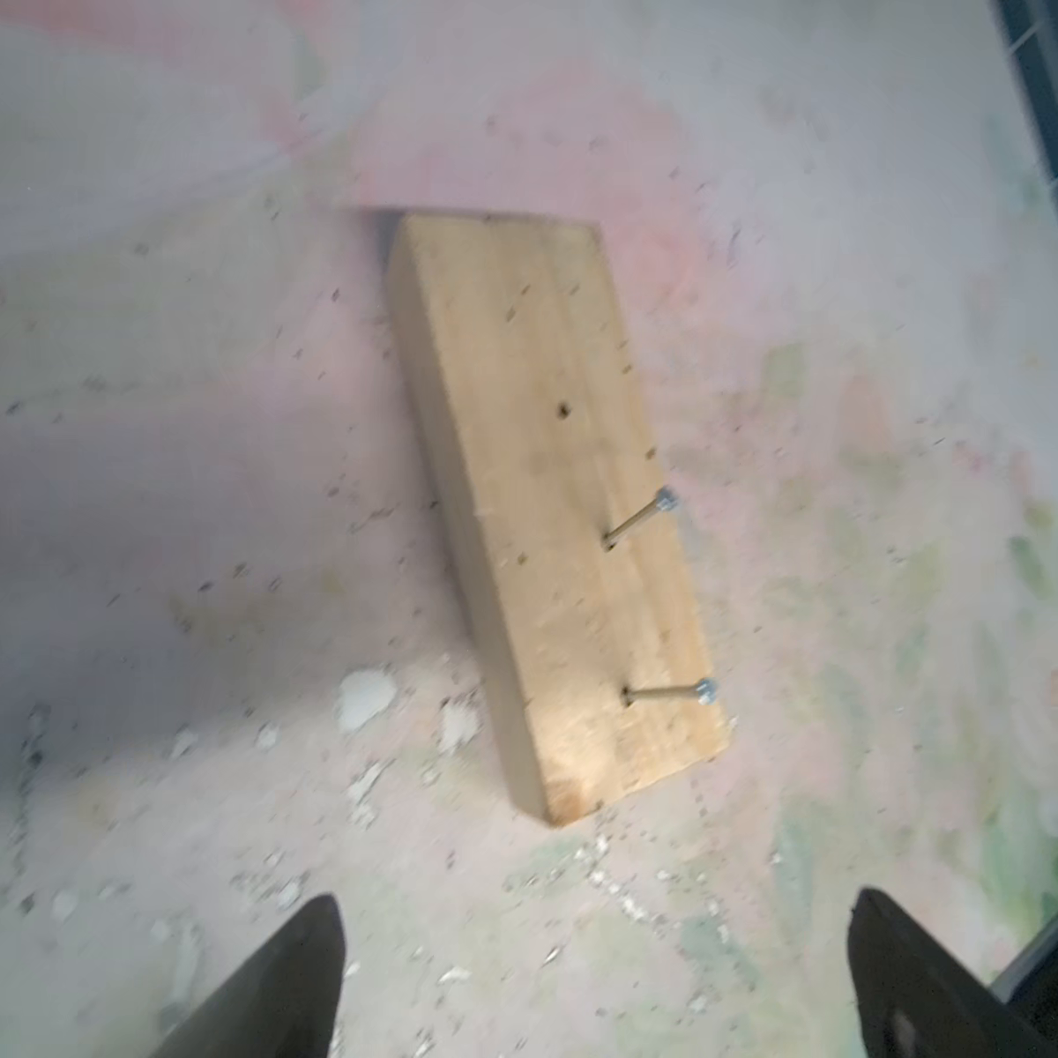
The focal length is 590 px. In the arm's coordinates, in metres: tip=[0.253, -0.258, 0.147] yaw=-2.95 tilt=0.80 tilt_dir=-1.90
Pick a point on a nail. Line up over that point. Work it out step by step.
Nail: at (663, 501)
Going straight down, the gripper lands at: (421, 791)
Offset right in the picture: about 0.069 m
Offset up in the picture: about 0.095 m
Picture right, in the arm's axes = (cos(yaw), sin(yaw)) = (cos(-2.95), sin(-2.95)) = (-0.982, -0.190)
Picture up, in the arm's axes = (-sin(yaw), cos(yaw)) = (0.190, -0.982)
Move = offset right * picture right + offset up * picture up = 0.069 * (-0.982, -0.190) + 0.095 * (0.190, -0.982) = (-0.050, -0.106) m
Goal = tip + move = (0.253, -0.258) + (-0.050, -0.106) = (0.203, -0.364) m
Distance to move = sqrt((-0.050)^2 + (-0.106)^2) = 0.117 m
Lined up before moving (within 0.02 m)? 0.117 >= 0.02, so no
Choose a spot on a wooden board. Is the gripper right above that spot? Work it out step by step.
Wooden board: at (504, 306)
Going straight down, the gripper lands at: (421, 791)
Offset right in the picture: about 0.013 m
Offset up in the picture: about 0.160 m
Picture right, in the arm's axes = (cos(yaw), sin(yaw)) = (cos(-2.95), sin(-2.95)) = (-0.982, -0.190)
Picture up, in the arm's axes = (-sin(yaw), cos(yaw)) = (0.190, -0.982)
Move = offset right * picture right + offset up * picture up = 0.013 * (-0.982, -0.190) + 0.160 * (0.190, -0.982) = (0.018, -0.160) m
Goal = tip + move = (0.253, -0.258) + (0.018, -0.160) = (0.271, -0.418) m
Distance to move = sqrt(0.018^2 + (-0.160)^2) = 0.161 m
Lined up (within 0.02 m)? 0.161 >= 0.02, so no
